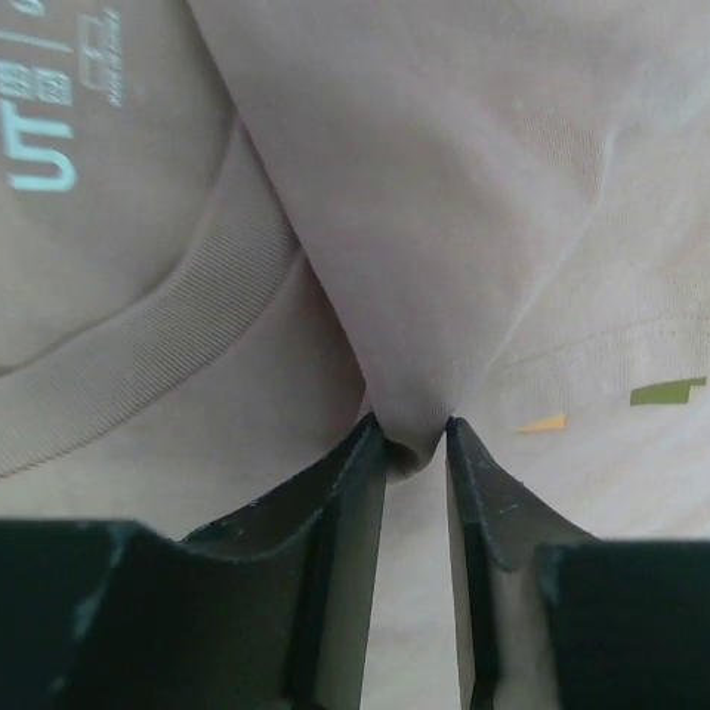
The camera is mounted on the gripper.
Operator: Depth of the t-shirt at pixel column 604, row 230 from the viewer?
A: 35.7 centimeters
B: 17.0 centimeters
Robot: B
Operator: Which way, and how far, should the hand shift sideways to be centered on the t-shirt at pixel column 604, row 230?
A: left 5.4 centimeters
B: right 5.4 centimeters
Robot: B
